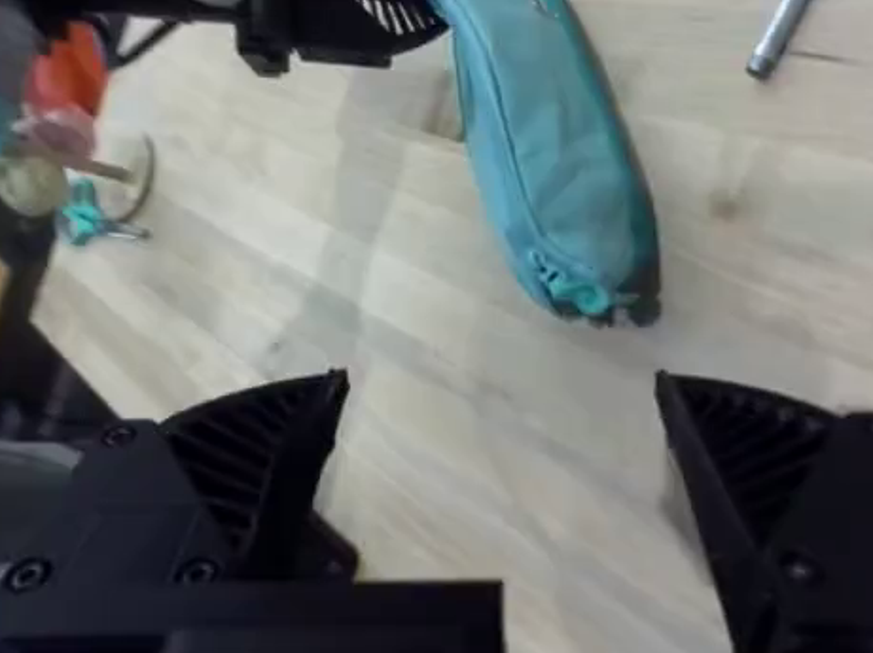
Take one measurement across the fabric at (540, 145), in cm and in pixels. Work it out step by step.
Physical size ≈ 8.2 cm
Edges: (473, 171), (616, 116)
Apparent size = sqrt((616 - 473)^2 + (171 - 116)^2) = 153 px
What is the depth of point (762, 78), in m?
0.358
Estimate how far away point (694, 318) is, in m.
0.364
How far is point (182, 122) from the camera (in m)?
0.713
